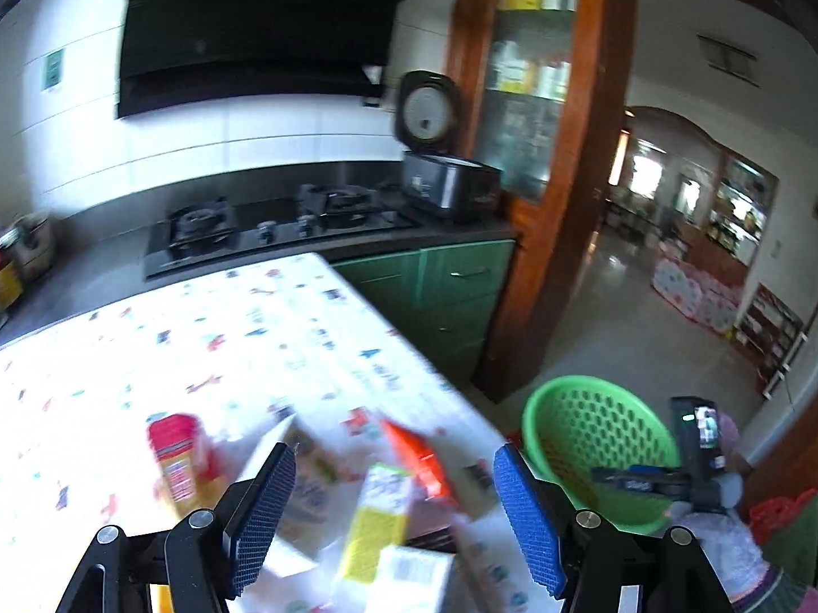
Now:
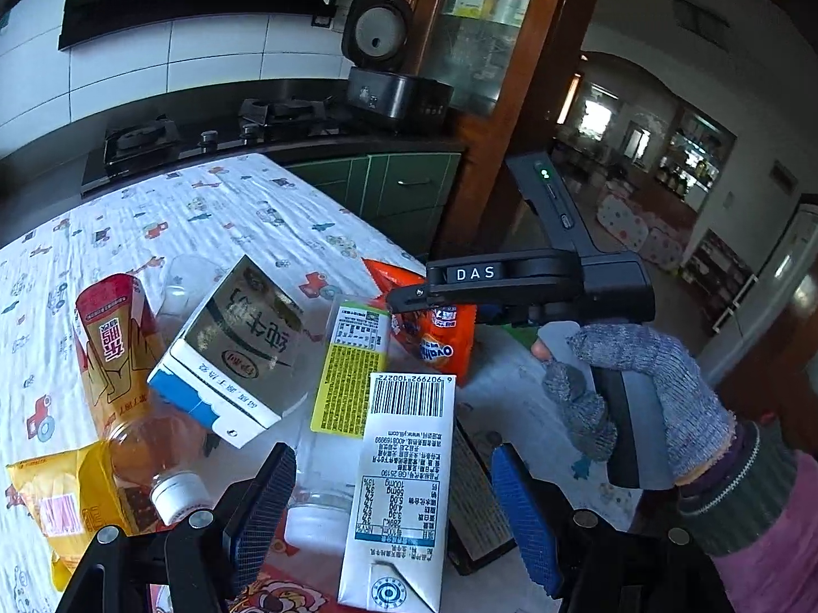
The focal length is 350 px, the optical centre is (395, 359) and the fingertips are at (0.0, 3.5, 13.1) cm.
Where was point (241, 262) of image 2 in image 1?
[286, 430]
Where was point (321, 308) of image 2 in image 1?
[361, 448]
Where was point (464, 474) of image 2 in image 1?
[460, 603]
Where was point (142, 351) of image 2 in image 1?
[206, 496]
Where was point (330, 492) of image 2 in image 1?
out of view
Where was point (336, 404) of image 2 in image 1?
[358, 558]
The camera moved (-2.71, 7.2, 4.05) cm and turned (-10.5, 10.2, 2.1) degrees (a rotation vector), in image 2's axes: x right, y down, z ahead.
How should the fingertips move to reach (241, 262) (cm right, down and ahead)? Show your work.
In image 1: (286, 430)
Lens distortion: too large to triangulate
Depth by eye ≈ 20.1 cm
Right of the camera ≈ -9.8 cm
Down from the camera ≈ -6.1 cm
Offset = (right, down, depth) - fingertips = (-9.8, -6.1, 20.1) - (0.0, 3.5, 13.1) = (-9.8, -9.6, 7.0) cm
Would closing now pinch that exact spot? no
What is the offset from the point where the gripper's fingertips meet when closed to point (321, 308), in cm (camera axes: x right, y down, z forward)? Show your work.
In image 1: (361, 448)
Lens distortion: small
Without the rotation = (361, 448) rotated by (10.5, -10.2, -2.1) degrees = (300, 386)
Parallax in y = 386 - 308 = 78 px
Pixels from centre = 386 - 359 = 27 px
Depth = (focal length * move down - pixels from centre * move ahead) / parallax = (350 * 7.2 - 27 * 4.05) / 78 = (2520 - 109.35) / 78 = 2410.65 / 78 = 30.9 cm
Right of the camera = (x - centre x) * depth / focal length = (321 - 395) * 30.9 / 350 = -6.5 cm
Down from the camera = (y - centre y) * depth / focal length = (308 - 359) * 30.9 / 350 = -4.5 cm
Offset = (right, down, depth) - fingertips = (-6.5, -4.5, 30.9) - (0.0, 3.5, 13.1) = (-6.5, -8.0, 17.8) cm
Would closing now pinch that exact spot? no
